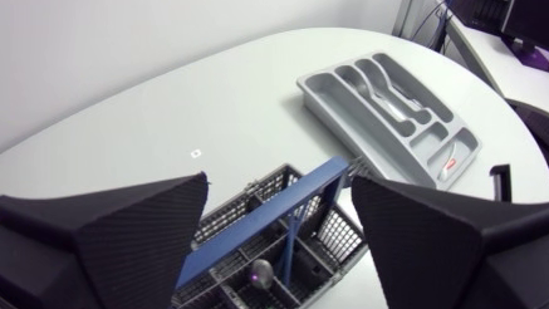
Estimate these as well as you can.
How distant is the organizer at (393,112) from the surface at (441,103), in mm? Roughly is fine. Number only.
121
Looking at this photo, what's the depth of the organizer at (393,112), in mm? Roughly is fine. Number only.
604
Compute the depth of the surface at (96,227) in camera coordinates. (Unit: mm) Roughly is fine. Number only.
53
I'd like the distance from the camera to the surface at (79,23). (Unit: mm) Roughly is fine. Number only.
431
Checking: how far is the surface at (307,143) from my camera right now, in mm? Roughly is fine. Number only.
541
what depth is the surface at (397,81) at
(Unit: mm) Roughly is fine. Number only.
660
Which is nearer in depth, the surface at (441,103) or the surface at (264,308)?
surface at (264,308)
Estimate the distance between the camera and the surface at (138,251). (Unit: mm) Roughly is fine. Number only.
71
